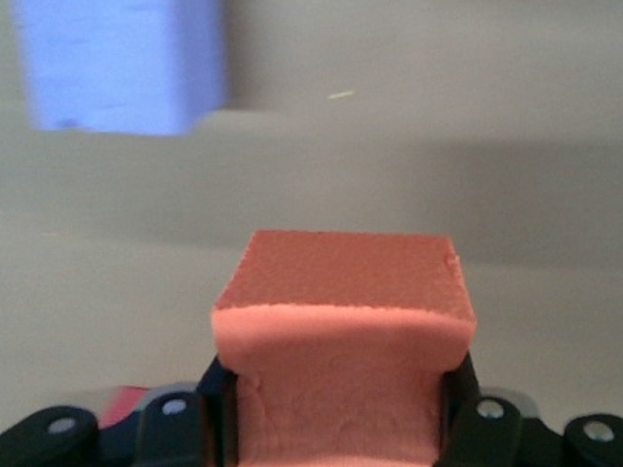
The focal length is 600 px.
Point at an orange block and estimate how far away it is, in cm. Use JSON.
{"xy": [342, 288], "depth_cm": 13.9}
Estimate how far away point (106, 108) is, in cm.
23.7
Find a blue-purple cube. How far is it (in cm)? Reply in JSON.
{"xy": [123, 56], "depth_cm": 23.0}
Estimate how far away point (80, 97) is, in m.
0.24
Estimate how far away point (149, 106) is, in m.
0.24
